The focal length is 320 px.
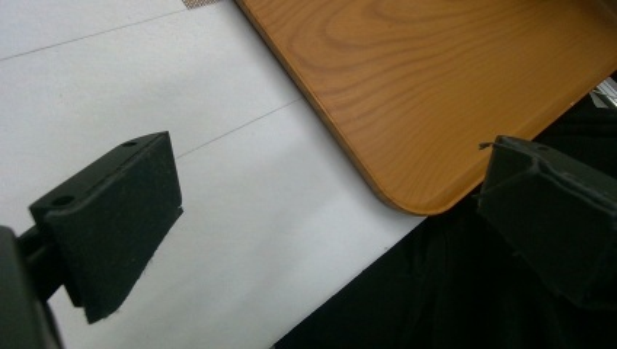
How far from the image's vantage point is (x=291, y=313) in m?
0.157

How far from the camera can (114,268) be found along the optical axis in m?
0.066

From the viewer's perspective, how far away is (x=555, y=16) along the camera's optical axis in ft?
1.012

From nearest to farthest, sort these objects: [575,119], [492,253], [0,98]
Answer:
[0,98]
[492,253]
[575,119]

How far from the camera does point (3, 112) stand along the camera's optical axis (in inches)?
6.12

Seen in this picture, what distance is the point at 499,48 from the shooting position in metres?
0.269

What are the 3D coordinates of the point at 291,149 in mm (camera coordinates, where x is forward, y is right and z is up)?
(190, -10, 15)

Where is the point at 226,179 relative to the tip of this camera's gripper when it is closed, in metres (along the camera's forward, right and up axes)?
(0.065, -0.050, -0.007)

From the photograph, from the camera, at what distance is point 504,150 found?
8.5cm

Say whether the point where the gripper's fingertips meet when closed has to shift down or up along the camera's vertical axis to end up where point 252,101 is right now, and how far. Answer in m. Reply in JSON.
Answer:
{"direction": "up", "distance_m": 0.041}

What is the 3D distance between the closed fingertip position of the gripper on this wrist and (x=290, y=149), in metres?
0.085

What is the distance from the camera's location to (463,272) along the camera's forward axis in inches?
9.49

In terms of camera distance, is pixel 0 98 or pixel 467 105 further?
pixel 467 105

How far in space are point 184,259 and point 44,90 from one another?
0.116m

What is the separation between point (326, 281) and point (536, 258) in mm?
109

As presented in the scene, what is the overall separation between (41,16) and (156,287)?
6.60 inches

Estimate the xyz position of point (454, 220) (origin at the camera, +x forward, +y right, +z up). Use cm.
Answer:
(25.2, 11.7, -3.6)

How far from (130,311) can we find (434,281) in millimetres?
208

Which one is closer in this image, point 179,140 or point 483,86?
point 179,140

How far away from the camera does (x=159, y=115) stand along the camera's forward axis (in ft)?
0.578

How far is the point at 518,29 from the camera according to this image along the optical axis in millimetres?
286

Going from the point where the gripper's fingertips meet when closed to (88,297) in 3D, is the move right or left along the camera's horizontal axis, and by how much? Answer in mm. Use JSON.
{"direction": "left", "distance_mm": 47}

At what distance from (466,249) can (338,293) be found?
0.128 m

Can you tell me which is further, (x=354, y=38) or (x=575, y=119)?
(x=575, y=119)

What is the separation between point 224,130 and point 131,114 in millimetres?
50

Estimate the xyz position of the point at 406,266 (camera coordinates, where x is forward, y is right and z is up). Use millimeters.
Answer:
(246, 77, -72)

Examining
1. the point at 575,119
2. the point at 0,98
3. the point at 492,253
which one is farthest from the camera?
the point at 575,119
